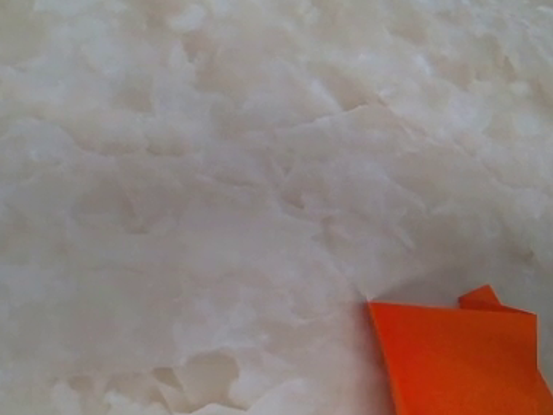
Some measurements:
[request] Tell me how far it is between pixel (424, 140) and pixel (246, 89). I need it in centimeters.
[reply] 11.6 cm.
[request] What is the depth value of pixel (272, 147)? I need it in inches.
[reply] 12.6 in.
